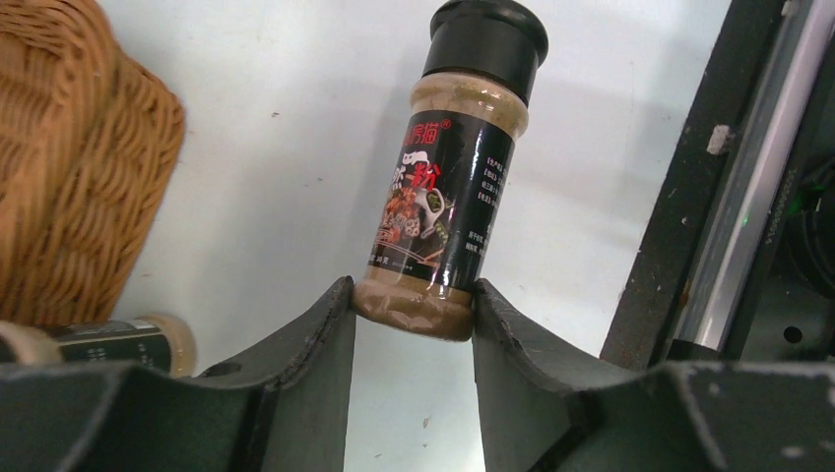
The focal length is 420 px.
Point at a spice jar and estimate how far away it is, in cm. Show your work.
Pixel: (488, 51)
Edge pixels: (401, 150), (505, 178)
Size in the image = sqrt((505 - 401)**2 + (178 - 150)**2) = 108 px
Physical size ~ 3.3 cm
Distance from the camera = focal length * physical size / size in the image = 420 * 3.3 / 108 = 12.8 cm
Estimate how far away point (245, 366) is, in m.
0.074
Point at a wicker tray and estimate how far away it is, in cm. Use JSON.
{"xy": [91, 113], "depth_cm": 15.5}
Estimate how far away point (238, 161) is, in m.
0.212
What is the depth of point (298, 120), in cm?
21.1
